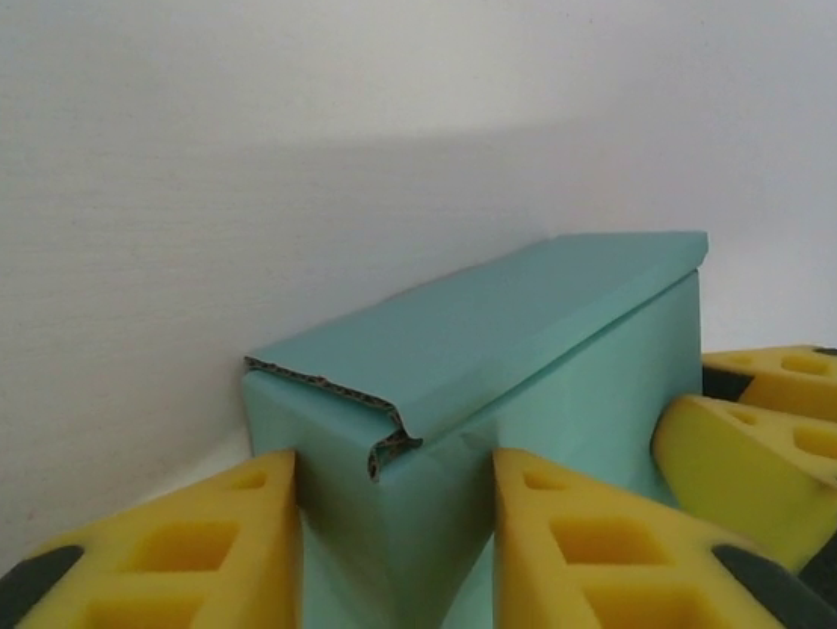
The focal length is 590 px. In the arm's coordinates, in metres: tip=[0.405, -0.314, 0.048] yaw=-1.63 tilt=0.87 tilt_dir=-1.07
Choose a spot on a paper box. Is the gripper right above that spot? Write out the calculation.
Paper box: at (552, 350)
Spot straight below the gripper: (384, 485)
Error right in the image ≈ 0.024 m
Error up in the image ≈ 0.020 m
Image right, in the arm's axes = (cos(yaw), sin(yaw)) = (cos(-1.63), sin(-1.63)) = (-0.059, -0.998)
Image up, in the arm's axes = (-sin(yaw), cos(yaw)) = (0.998, -0.059)
Move = error right × image right + error up × image up = 0.024 × (-0.059, -0.998) + 0.020 × (0.998, -0.059) = (0.019, -0.025) m
Goal = tip + move = (0.405, -0.314) + (0.019, -0.025) = (0.424, -0.339) m
Distance to move = √(0.019² + (-0.025)²) = 0.031 m
Lined up (within 0.02 m)? 0.031 ≥ 0.02, so no
